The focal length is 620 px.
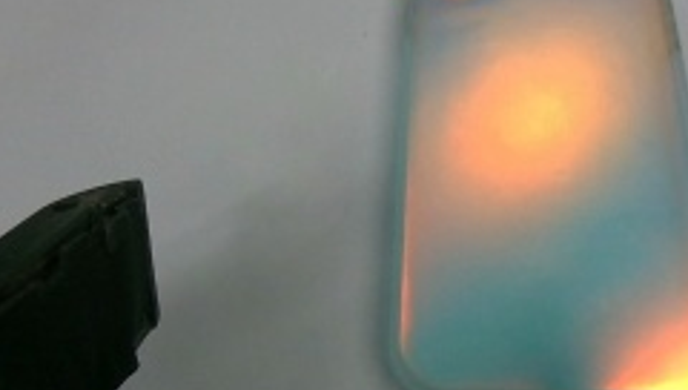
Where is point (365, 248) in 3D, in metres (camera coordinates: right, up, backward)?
(0.006, -0.013, -0.156)

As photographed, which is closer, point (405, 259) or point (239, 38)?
point (405, 259)

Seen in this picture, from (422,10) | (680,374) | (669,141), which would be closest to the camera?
(680,374)

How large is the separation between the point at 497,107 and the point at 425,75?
22 mm

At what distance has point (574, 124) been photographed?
163 millimetres

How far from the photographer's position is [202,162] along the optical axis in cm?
17.2

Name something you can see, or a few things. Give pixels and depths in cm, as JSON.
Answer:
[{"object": "case", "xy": [554, 127], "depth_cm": 16.4}]

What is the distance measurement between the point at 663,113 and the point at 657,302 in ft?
0.176

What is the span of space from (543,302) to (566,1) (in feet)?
0.308

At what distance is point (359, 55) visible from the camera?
0.181 meters

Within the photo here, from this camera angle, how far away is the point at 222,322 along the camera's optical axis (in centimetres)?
15.2

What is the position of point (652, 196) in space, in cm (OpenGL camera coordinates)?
(7.8, 0.0, -15.2)

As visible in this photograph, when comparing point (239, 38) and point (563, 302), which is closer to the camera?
point (563, 302)

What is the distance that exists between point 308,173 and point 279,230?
0.017 m

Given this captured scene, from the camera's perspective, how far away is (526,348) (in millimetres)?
140

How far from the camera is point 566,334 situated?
0.461 feet

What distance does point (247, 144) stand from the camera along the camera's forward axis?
173 millimetres

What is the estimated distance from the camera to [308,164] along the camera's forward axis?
16.8 centimetres
